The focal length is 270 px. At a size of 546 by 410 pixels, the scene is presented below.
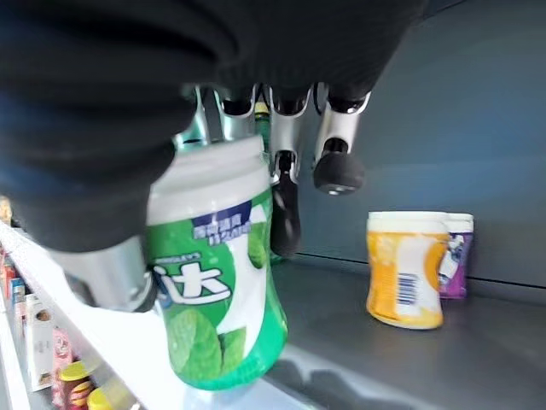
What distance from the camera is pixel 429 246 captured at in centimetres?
23.7

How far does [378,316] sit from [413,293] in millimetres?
38

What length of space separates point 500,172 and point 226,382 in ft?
1.236

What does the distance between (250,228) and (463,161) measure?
36.5 cm

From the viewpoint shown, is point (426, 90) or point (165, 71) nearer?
point (165, 71)

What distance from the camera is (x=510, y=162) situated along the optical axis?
30.5 cm

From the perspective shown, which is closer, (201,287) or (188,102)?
(188,102)

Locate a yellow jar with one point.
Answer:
[405,267]

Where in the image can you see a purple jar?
(458,253)

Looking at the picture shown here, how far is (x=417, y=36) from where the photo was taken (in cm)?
37.6

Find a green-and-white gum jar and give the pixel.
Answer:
(220, 283)

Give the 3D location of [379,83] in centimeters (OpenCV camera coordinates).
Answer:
(18.3, -21.1, 41.4)

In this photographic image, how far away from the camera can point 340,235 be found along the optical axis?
1.530ft

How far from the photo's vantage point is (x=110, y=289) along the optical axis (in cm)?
7.8

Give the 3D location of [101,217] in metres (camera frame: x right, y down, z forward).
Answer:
(-0.035, -0.001, 0.060)

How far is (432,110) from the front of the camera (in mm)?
363

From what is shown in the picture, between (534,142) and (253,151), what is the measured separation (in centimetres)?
36.6

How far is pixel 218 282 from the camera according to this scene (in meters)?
0.093

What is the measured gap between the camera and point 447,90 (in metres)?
0.350
